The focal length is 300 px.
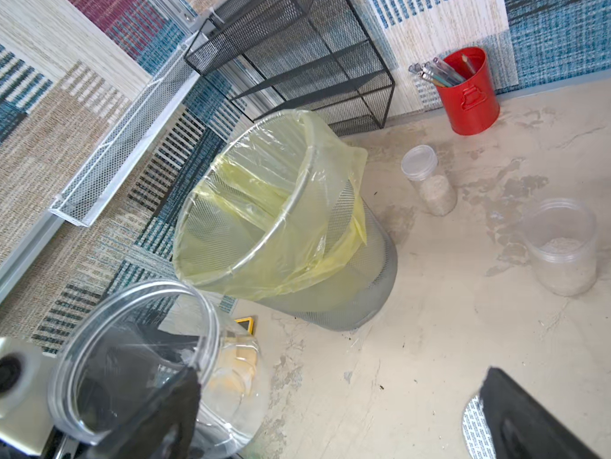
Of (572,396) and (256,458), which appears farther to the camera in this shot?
(256,458)

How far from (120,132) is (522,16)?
738 mm

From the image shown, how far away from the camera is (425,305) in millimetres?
463

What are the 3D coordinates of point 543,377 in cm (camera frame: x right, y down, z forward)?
(28.3, 16.4, 33.1)

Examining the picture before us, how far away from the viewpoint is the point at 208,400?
8.35 inches

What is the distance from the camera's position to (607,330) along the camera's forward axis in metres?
0.31

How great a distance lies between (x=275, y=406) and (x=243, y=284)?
12.78 inches

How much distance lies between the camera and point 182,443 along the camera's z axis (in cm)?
9.4

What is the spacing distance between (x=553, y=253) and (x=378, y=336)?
0.29 meters

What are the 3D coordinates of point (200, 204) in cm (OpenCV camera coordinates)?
(-16.5, -3.9, 50.8)

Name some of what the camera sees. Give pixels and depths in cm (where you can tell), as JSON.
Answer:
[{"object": "open small jar", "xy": [562, 250]}, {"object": "red cup", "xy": [471, 92], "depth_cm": 47.6}, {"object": "lidded small jar", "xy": [429, 180], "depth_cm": 45.3}]

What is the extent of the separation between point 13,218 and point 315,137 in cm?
56.5

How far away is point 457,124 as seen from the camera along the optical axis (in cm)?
55.0

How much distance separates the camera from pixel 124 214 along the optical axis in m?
0.70

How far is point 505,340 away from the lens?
1.222 feet

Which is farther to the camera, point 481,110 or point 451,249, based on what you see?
point 481,110

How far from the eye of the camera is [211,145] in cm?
81.9

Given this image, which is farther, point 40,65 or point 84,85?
point 84,85
